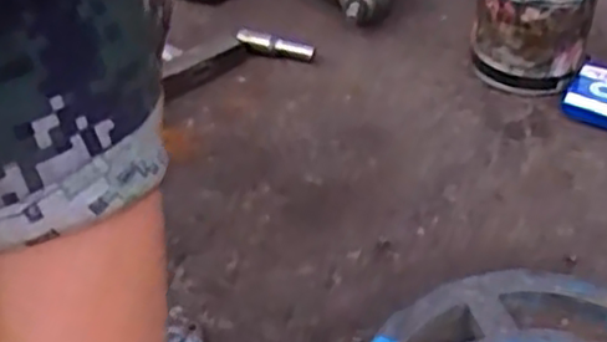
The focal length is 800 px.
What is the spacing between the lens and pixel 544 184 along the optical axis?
67.4 cm

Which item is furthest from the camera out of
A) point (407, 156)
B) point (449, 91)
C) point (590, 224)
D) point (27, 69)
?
point (449, 91)

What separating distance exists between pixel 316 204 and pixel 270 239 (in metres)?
0.055

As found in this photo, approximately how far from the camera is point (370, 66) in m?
0.836

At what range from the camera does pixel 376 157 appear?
716 millimetres

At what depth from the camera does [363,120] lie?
2.557 feet

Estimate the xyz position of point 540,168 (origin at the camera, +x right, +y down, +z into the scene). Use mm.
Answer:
(209, -3, 691)

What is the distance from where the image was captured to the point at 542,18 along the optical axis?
72.4cm

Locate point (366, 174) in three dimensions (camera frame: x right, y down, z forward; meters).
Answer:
(0.055, 0.003, 0.699)

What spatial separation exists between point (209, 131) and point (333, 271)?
20.5cm

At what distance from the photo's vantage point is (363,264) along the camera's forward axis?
625mm

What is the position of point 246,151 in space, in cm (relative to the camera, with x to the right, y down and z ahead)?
(-4.9, -1.7, 73.8)

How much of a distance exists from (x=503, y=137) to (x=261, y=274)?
268 mm

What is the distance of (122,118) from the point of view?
269 millimetres

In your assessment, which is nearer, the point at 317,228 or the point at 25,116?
the point at 25,116

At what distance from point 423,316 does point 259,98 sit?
0.366 metres

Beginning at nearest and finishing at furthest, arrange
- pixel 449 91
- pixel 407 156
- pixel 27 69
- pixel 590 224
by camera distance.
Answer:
pixel 27 69 < pixel 590 224 < pixel 407 156 < pixel 449 91

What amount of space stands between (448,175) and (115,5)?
1.520ft

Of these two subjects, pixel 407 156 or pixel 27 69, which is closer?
pixel 27 69

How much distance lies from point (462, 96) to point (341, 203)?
196 mm

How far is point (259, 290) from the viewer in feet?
1.973

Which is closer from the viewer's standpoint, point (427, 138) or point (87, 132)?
point (87, 132)

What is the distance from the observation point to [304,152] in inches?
29.00
